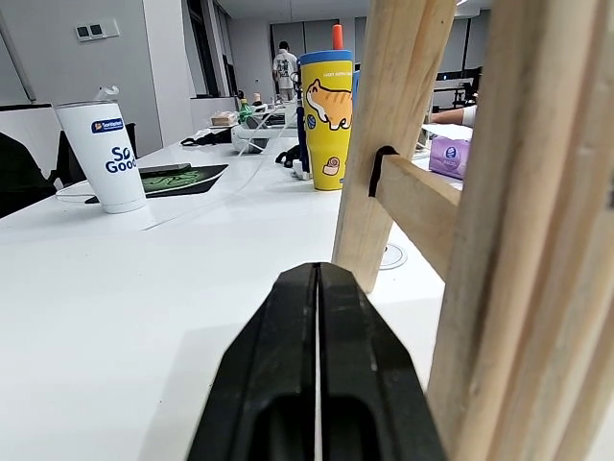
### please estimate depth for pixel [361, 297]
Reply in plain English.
0.079 meters or so.

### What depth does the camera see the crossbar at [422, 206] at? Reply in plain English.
0.103 meters or so.

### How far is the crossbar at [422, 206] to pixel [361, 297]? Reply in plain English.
Estimated: 0.046 meters.

